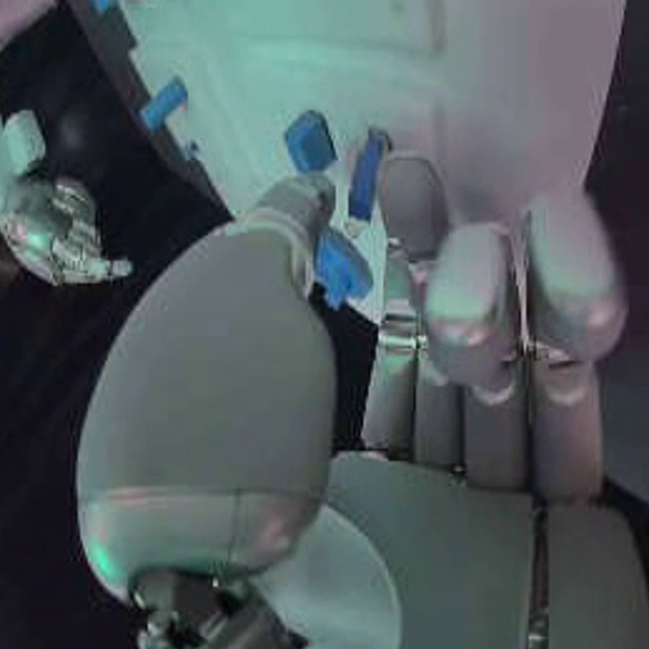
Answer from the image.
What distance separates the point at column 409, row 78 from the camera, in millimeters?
102
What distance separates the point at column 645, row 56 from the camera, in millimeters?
48
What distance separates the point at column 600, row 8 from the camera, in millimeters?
49
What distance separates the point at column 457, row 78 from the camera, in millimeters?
90
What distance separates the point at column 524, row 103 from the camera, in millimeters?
80
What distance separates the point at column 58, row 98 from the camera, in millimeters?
751
